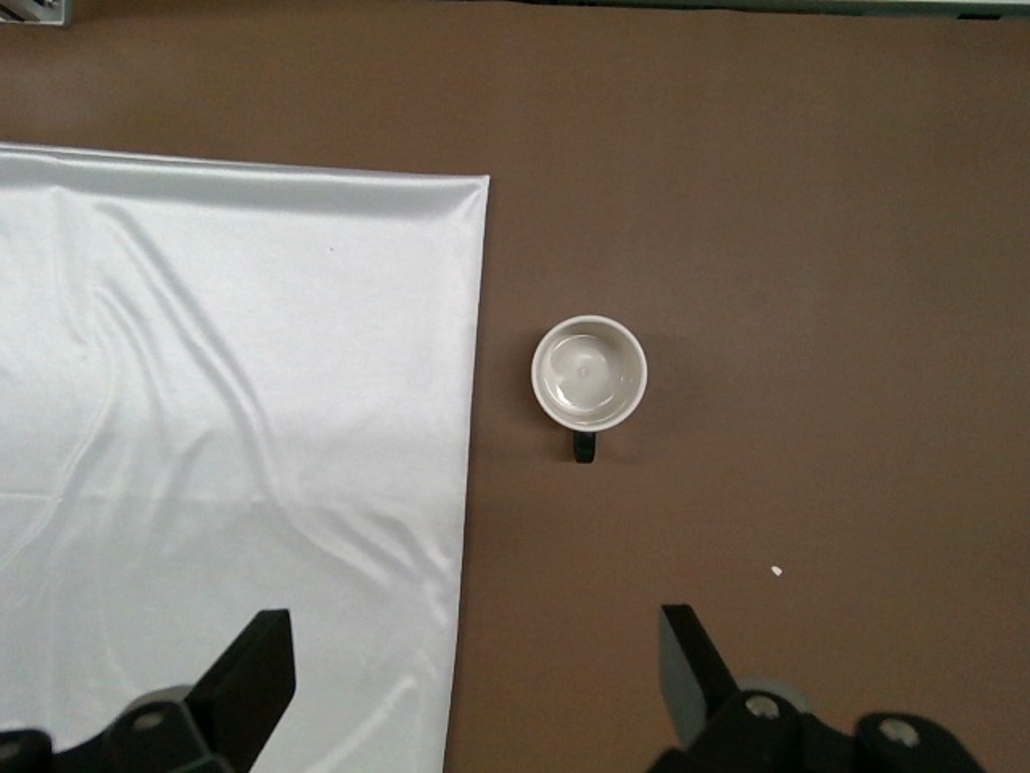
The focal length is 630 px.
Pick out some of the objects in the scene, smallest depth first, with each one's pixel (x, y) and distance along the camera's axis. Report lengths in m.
- white mug: [589, 372], 0.589 m
- white satin cloth: [229, 393], 0.607 m

